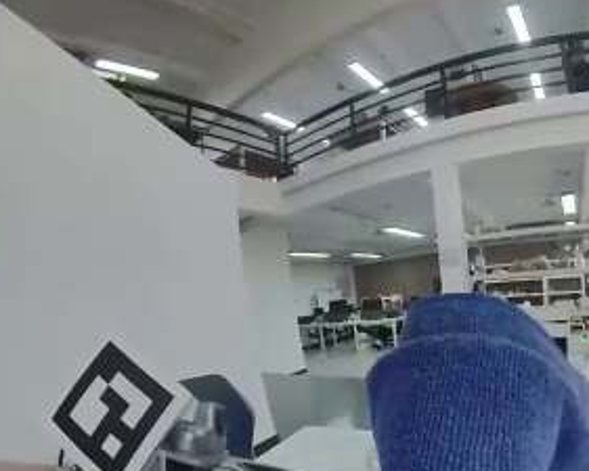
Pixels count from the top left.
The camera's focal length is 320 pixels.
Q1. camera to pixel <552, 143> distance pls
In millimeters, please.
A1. 2300

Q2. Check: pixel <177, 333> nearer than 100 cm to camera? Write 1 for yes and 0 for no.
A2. 0

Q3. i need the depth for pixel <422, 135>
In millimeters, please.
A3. 3175

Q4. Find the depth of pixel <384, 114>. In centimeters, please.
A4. 408

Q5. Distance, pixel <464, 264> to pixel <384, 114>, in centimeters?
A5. 228

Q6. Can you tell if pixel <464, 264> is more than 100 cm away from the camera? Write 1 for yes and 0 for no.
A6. 1

